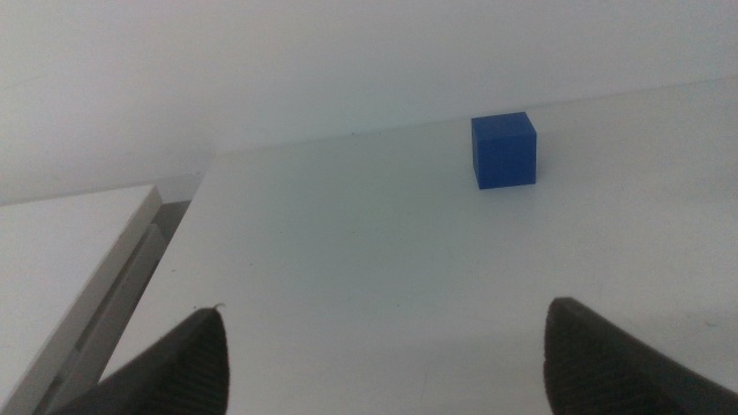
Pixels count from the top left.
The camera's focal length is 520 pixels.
The width of the blue cube at (x=503, y=133) is 5.1cm.
